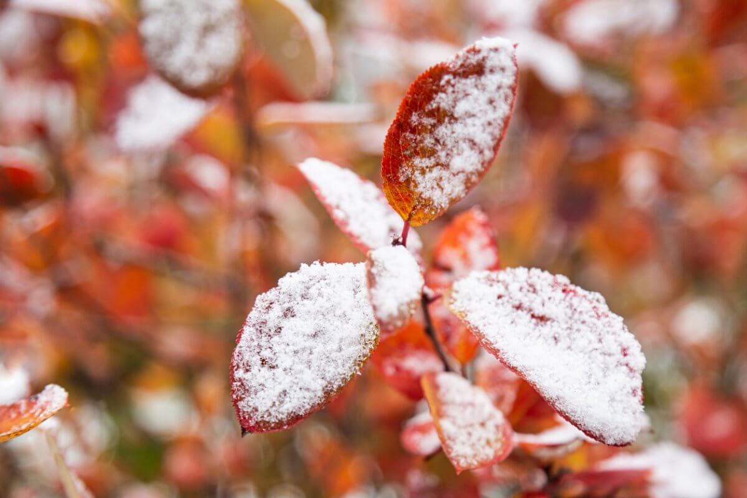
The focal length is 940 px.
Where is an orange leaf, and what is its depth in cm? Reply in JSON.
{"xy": [449, 129], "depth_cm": 19.0}
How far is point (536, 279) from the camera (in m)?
0.193
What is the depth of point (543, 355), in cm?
18.0
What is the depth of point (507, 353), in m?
0.178
